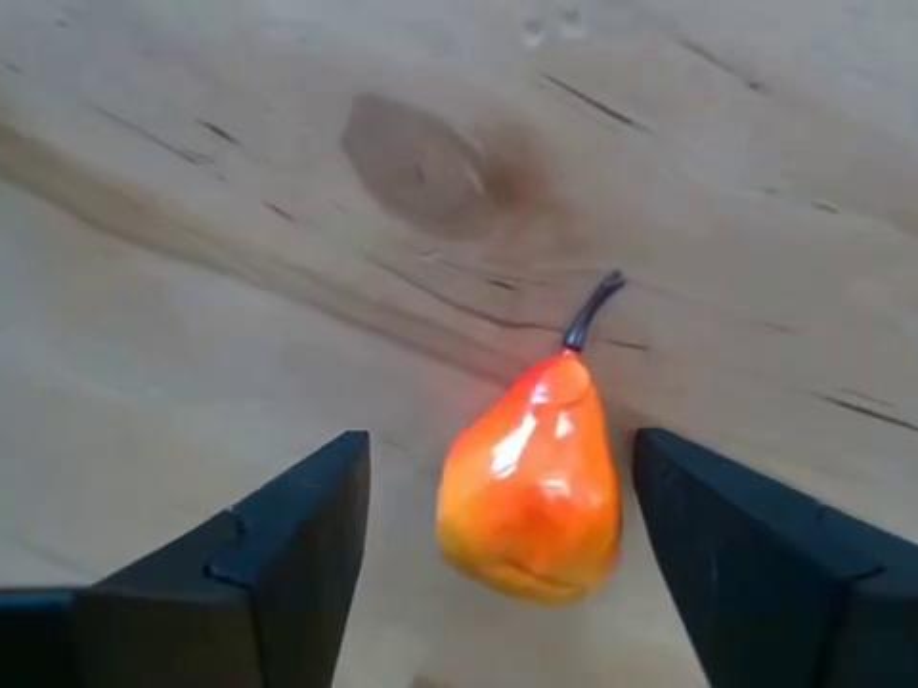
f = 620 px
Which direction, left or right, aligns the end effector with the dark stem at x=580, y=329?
Right.
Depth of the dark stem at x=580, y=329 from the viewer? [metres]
~0.105 meters.
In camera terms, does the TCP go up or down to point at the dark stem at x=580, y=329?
Up.
